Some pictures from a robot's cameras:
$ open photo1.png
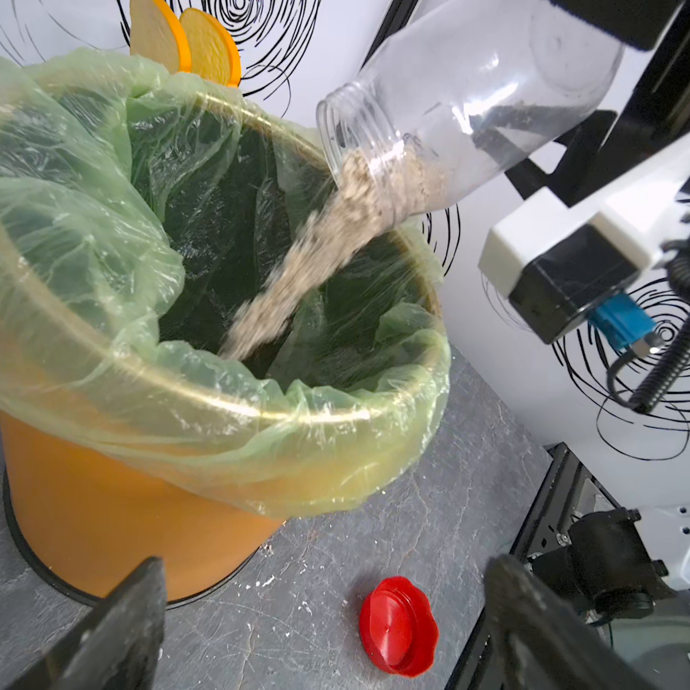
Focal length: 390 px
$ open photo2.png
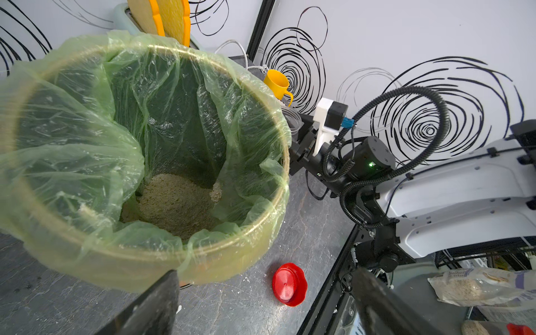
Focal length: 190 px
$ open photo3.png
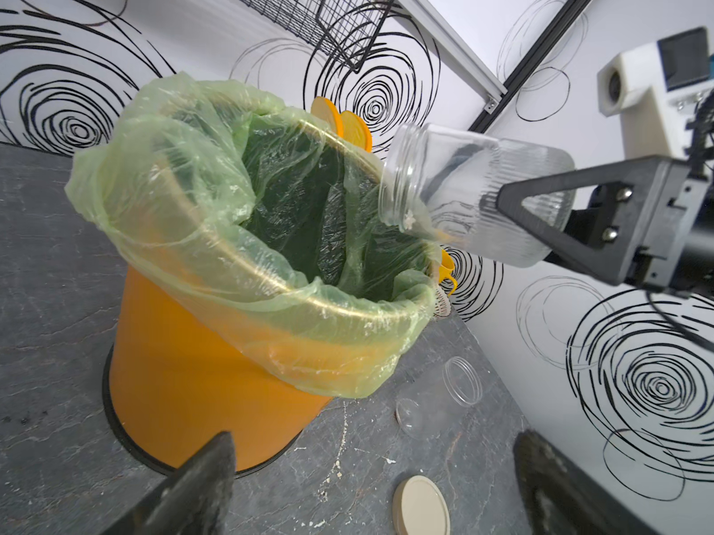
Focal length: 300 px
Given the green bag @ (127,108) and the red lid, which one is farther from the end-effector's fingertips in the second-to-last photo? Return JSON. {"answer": "red lid"}
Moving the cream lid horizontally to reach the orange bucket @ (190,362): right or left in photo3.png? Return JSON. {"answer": "left"}
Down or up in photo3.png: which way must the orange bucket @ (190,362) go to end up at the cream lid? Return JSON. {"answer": "down"}
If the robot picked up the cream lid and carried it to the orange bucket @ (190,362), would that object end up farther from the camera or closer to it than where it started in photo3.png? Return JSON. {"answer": "closer"}
